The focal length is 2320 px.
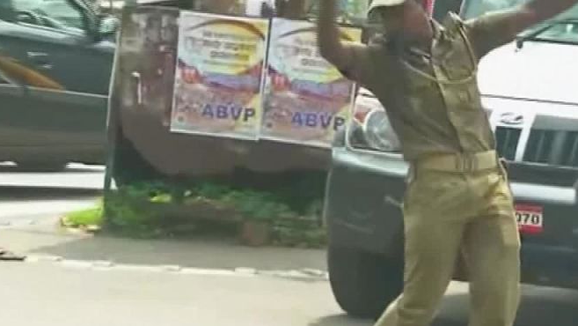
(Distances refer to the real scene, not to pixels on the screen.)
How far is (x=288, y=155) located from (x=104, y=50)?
380 centimetres

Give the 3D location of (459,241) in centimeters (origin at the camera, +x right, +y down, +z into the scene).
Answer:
(58, 27, 793)

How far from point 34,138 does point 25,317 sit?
5776 mm

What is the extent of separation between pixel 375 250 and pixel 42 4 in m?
6.49

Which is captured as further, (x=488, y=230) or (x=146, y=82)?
(x=146, y=82)

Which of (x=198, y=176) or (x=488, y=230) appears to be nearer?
(x=488, y=230)

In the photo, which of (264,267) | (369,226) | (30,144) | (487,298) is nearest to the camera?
(487,298)

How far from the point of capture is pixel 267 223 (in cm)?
1309

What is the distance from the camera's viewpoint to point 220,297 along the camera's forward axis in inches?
447

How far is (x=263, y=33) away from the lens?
12.9 metres

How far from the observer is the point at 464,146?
7.92 m

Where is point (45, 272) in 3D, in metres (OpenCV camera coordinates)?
(-1.26, 0.57, 11.98)

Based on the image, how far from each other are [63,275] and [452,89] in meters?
4.41

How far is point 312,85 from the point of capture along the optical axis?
12.8 m

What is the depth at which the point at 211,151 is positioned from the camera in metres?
13.1

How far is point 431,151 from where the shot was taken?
7910 mm

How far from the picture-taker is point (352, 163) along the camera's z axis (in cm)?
1037

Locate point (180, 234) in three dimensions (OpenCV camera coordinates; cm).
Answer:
(-63, 42, 1347)

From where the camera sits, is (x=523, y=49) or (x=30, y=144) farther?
(x=30, y=144)

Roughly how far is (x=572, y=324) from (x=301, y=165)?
223cm

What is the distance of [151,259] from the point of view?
12.6 meters

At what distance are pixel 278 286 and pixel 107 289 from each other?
36.5 inches

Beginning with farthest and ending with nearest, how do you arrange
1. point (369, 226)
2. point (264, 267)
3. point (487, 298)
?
point (264, 267) > point (369, 226) > point (487, 298)
